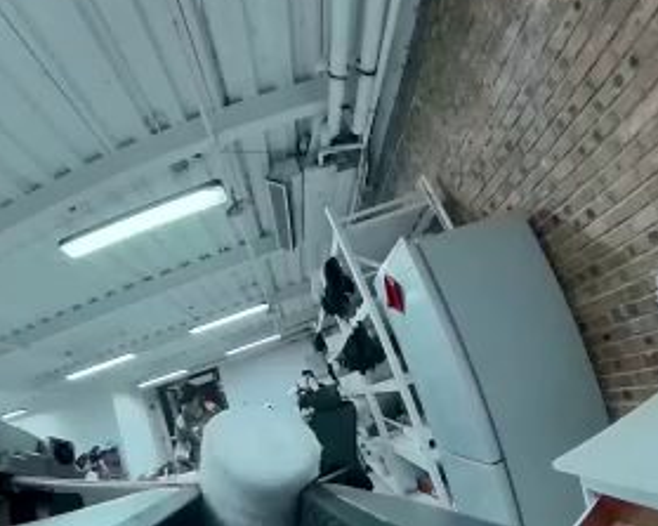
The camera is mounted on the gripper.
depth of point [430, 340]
Roughly 1.41 m
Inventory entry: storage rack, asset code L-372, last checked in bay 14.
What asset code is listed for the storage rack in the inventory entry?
The asset code listed is L-372.
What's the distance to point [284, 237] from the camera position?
Roughly 3.64 m
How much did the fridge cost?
Can't tell from the photo.
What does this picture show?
It shows a tilted view of an indoor workspace with a fridge beside a brick wall, shelving, ceiling lights, and a rounded white object in the foreground.
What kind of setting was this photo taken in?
An indoor workshop or lab-like room.
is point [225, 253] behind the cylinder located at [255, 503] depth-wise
Yep
